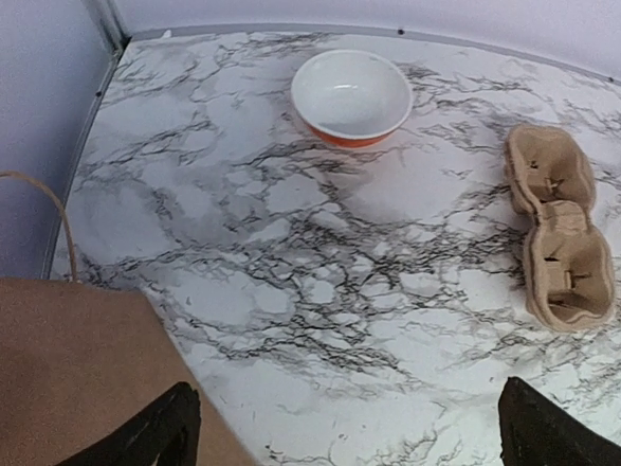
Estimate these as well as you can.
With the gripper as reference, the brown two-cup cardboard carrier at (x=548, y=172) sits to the right.
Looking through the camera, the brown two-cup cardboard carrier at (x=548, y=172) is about 14.2 inches away.
